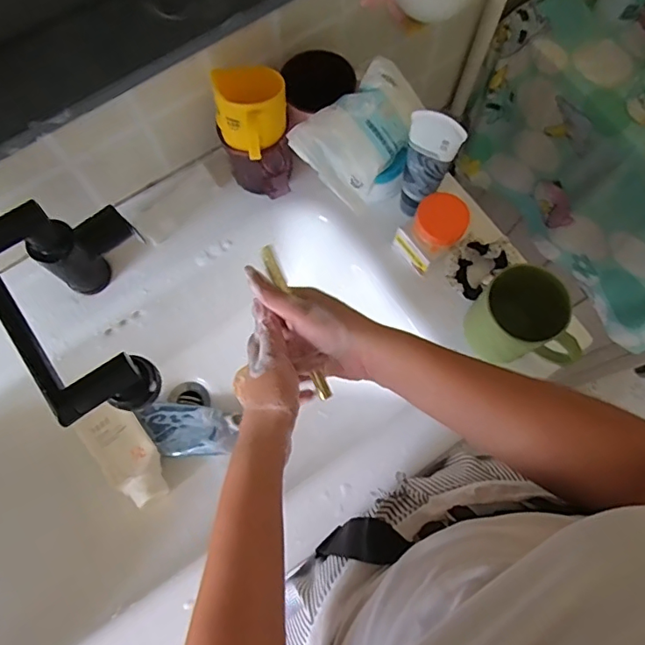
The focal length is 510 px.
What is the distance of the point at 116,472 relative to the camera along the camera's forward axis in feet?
2.199

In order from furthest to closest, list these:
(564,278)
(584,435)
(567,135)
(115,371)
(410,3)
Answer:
1. (564,278)
2. (567,135)
3. (410,3)
4. (115,371)
5. (584,435)

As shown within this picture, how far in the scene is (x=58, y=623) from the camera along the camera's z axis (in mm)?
562

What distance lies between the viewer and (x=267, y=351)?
414 millimetres

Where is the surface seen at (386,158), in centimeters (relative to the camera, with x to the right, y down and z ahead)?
(7.2, -18.4, 57.1)

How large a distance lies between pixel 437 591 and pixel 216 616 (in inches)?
5.48

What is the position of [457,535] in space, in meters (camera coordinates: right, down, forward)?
(0.089, 0.141, 0.337)

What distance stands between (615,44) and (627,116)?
129 mm

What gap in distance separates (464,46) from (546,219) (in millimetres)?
332

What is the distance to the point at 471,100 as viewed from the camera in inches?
35.80

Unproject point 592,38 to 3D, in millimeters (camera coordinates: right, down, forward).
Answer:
(404, -425, 762)

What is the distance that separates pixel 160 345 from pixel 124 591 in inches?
11.80

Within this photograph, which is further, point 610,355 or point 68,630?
point 610,355

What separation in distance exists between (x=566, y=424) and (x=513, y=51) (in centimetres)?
66.7

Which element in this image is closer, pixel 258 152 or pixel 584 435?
pixel 584 435

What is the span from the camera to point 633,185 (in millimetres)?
739

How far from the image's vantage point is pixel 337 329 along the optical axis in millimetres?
416

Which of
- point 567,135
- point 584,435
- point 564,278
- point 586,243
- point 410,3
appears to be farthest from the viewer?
point 564,278

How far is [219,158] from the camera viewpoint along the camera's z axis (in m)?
0.642

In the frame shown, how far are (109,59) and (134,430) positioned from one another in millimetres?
463

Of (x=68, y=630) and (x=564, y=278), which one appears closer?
(x=68, y=630)

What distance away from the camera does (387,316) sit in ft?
2.135

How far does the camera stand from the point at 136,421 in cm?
69.3
